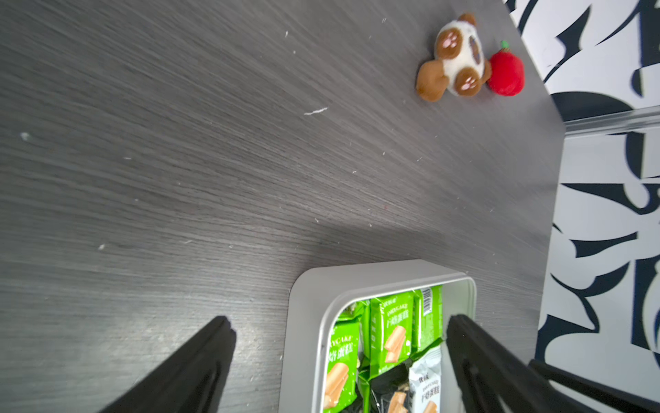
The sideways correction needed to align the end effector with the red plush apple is 0.26 meters to the right.
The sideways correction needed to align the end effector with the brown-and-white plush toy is 0.14 meters to the right.
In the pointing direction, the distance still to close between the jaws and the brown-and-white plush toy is 0.23 meters.
